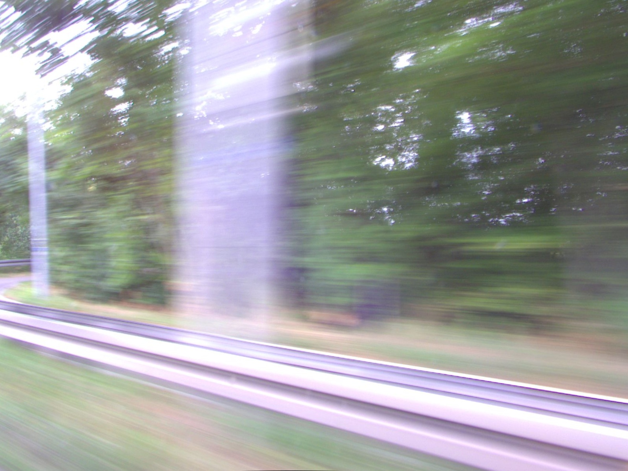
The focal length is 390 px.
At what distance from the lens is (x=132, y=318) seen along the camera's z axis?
726cm

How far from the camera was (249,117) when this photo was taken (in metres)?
2.70

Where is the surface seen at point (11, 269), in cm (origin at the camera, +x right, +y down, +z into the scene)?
(-1666, 178, 2023)

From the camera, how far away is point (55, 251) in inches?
485

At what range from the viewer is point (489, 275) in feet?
28.7

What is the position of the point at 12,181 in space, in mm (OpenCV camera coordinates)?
(-9790, -1689, 11946)

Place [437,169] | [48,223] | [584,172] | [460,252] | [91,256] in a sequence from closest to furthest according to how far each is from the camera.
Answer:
[584,172] < [437,169] < [91,256] < [48,223] < [460,252]

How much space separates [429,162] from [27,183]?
12.4 meters

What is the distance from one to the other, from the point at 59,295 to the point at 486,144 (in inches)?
443

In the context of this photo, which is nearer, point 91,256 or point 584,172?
point 584,172

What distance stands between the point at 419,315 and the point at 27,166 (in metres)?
12.2

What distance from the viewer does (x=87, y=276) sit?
10.9 m

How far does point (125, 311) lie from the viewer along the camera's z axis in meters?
8.15

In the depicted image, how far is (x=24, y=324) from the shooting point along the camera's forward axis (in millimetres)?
4264

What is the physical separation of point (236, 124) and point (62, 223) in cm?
1161

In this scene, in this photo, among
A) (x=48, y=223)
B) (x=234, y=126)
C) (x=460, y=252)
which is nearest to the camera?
(x=234, y=126)

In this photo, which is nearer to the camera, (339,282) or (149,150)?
(339,282)

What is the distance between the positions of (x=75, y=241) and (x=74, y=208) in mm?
1024

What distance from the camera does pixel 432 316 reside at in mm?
7763

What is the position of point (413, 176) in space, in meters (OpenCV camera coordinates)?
(2.46, -1.39, 9.75)

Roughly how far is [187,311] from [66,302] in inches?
164

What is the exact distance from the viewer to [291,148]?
260 inches

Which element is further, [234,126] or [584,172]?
[584,172]
